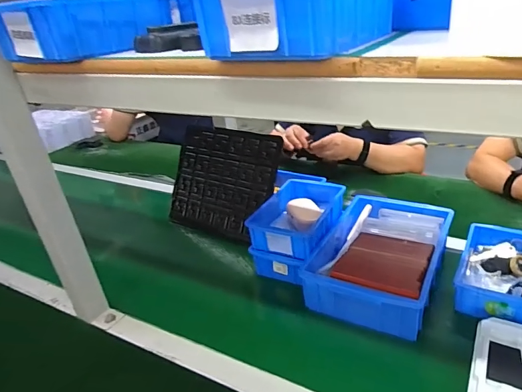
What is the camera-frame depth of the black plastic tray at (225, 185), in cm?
93.0
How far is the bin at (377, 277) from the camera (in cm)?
72.8
